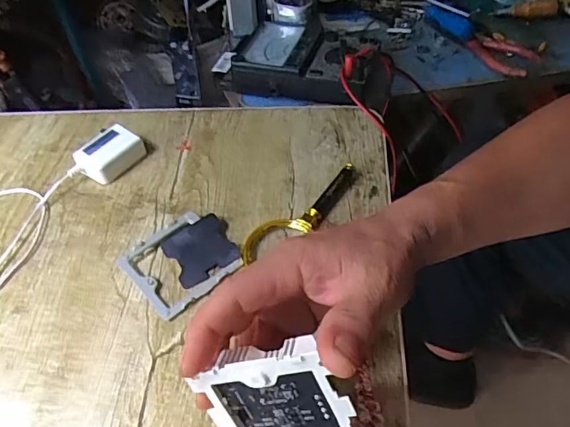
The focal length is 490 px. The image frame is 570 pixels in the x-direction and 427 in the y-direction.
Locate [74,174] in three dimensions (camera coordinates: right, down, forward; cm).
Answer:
(-22.8, -4.3, 53.0)

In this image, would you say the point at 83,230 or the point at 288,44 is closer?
the point at 83,230

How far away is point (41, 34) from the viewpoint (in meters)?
0.72

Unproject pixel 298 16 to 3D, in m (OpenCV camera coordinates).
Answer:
(0.018, -0.262, 0.652)

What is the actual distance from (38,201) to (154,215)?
0.431ft

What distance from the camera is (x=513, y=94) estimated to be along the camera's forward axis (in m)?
0.64

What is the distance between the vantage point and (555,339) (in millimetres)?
864

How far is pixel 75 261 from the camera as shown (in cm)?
45.2

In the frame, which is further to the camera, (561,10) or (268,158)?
(561,10)

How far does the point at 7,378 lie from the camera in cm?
38.2

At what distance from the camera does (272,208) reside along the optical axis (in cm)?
47.7

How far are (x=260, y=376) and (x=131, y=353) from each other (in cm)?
17.6

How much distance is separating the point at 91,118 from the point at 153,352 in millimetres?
342

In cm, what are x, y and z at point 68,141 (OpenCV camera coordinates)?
(-25.4, -8.4, 57.4)

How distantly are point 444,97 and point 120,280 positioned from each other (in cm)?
45.0

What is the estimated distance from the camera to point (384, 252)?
28.4cm

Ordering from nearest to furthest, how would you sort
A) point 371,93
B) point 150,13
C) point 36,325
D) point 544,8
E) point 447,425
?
point 36,325 → point 371,93 → point 544,8 → point 447,425 → point 150,13

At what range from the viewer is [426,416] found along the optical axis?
788 millimetres

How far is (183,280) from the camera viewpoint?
43.2 centimetres

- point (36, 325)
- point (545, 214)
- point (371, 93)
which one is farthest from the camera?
point (371, 93)

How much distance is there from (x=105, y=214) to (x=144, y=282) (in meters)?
0.10

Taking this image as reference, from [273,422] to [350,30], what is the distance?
0.59 meters

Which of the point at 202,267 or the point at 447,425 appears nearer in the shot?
the point at 202,267
